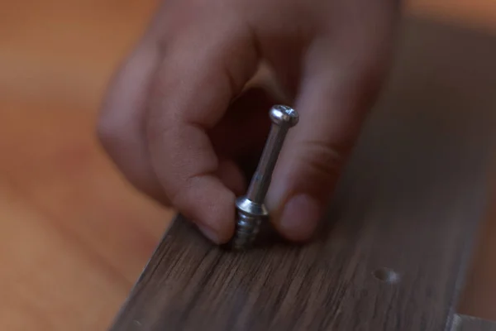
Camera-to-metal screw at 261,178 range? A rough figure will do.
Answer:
19 centimetres
